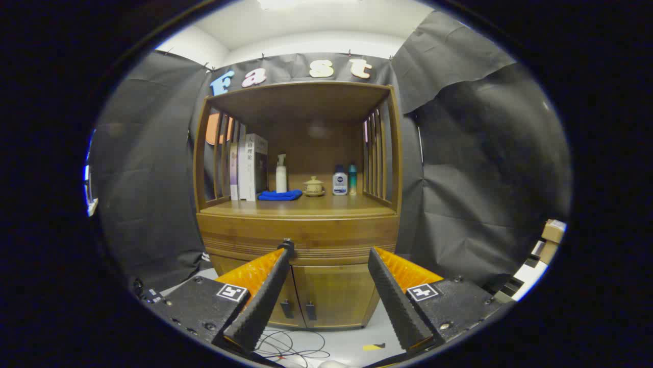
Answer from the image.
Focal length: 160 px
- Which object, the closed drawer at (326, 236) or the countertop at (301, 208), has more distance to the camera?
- the countertop
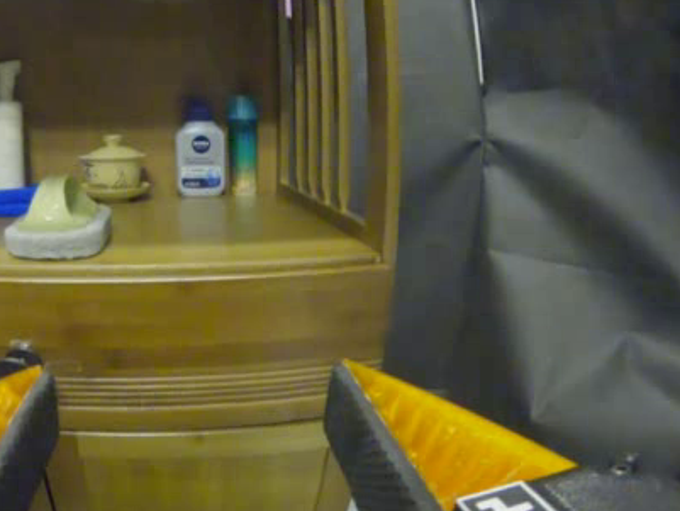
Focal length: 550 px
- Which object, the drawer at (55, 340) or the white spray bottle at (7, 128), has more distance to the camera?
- the white spray bottle
